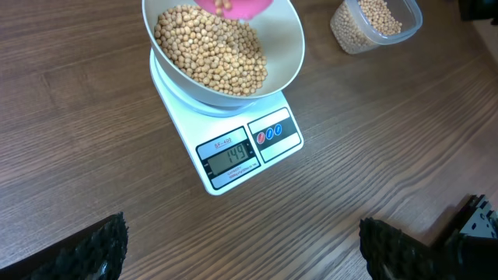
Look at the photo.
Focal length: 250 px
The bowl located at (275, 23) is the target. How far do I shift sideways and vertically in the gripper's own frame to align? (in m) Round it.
right: 0.03 m, then up: 0.07 m
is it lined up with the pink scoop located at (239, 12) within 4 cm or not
nope
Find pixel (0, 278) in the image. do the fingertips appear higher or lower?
higher
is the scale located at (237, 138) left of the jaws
yep
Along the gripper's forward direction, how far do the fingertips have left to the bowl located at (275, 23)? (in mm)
264 mm
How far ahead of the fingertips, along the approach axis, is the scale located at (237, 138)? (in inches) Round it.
8 in
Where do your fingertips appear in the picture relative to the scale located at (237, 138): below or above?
below
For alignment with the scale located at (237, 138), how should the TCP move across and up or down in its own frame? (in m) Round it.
left: 0.01 m, then down: 0.06 m
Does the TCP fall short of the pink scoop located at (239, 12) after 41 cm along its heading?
nope
